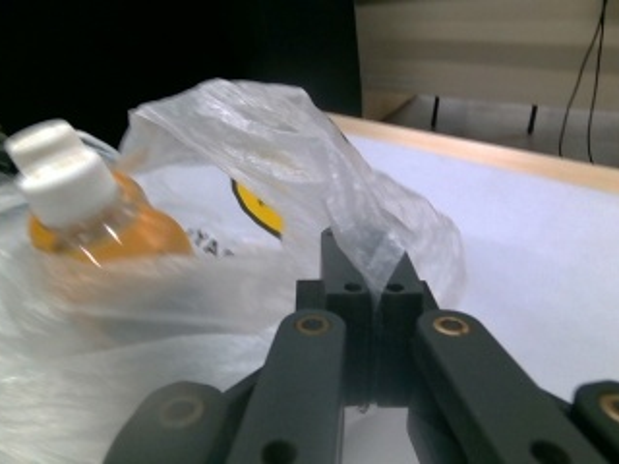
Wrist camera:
**Question:** The spot at pixel (204, 408) vs the spot at pixel (442, 95), which is nearer the lens?
**Answer:** The spot at pixel (204, 408)

**Question:** The spot at pixel (523, 80) vs the spot at pixel (366, 343), which is nearer the lens?
**Answer:** The spot at pixel (366, 343)

**Question:** The spot at pixel (395, 345) vs the spot at pixel (486, 66), which is nearer the lens?
**Answer:** The spot at pixel (395, 345)

**Question:** quick q: the spot at pixel (389, 428) under 50 centimetres from the cam?
**Answer:** Yes

**Question:** The spot at pixel (204, 408) and the spot at pixel (389, 428): distance? Roughly is fine.
**Answer:** 18 centimetres

**Question:** How distant is the spot at pixel (486, 66) from the spot at pixel (366, 343)? Roughly is fine.
**Answer:** 156 centimetres

